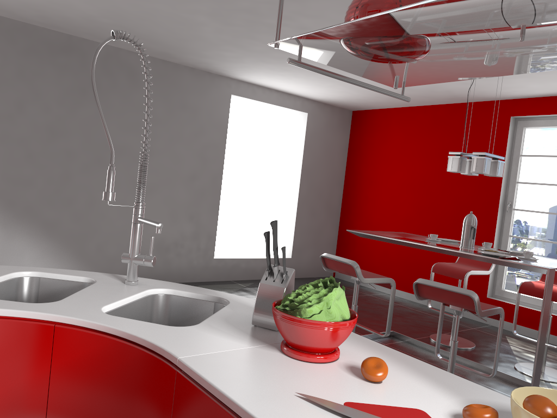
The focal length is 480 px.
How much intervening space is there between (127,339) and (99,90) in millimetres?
4388

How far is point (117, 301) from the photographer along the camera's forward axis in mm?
1574

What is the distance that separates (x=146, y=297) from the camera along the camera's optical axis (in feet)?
5.76

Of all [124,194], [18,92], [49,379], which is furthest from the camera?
[124,194]

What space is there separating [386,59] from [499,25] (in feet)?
1.01

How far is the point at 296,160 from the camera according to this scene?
7.05m

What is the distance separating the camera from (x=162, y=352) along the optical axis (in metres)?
1.20

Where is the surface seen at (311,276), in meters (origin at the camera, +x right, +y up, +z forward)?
(0.51, -1.02, 7.30)

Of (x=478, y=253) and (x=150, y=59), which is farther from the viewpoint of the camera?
(x=150, y=59)

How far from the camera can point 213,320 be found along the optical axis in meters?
1.48

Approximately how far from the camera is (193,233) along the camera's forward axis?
19.6ft

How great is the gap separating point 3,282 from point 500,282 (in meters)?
5.30

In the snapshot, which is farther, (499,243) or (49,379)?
(499,243)

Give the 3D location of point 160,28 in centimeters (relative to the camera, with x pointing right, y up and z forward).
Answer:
(-105, 162, 432)

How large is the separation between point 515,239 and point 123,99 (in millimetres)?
4678

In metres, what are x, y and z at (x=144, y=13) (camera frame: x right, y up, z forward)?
(-1.10, 1.61, 3.96)

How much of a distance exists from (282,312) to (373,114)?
626 cm

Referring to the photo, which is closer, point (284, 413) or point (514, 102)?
point (284, 413)

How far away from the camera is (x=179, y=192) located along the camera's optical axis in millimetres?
5805

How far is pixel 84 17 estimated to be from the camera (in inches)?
167

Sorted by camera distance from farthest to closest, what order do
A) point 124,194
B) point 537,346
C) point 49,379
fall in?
point 124,194, point 537,346, point 49,379

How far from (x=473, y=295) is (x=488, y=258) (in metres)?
0.68

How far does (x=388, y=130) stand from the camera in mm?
6899
